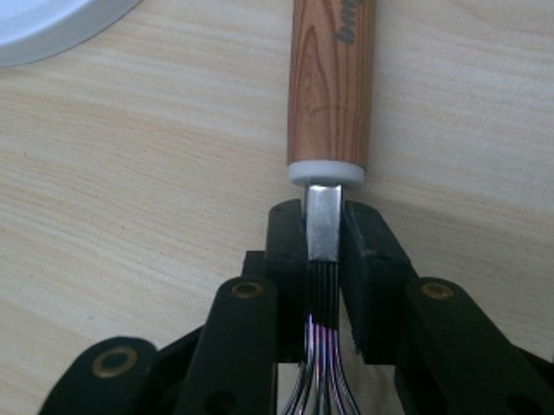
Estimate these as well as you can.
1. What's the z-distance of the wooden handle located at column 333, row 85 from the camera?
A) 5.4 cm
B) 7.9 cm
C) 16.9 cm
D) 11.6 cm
B
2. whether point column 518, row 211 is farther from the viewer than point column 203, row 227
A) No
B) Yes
A
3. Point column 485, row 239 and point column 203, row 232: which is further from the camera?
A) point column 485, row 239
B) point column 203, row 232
B
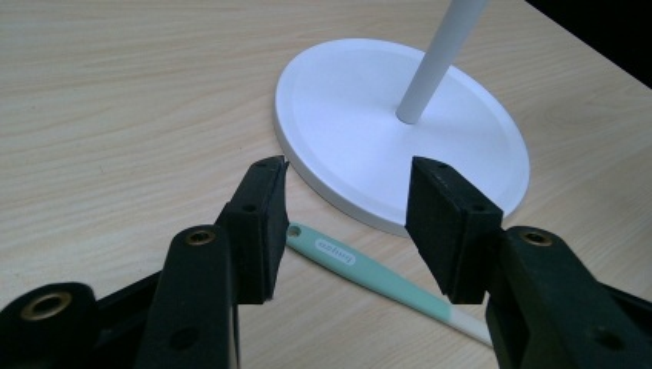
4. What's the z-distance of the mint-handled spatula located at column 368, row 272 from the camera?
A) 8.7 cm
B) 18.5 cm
B
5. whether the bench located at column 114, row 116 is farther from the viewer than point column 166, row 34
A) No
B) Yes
A
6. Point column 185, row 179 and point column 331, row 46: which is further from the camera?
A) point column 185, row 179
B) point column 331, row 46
B
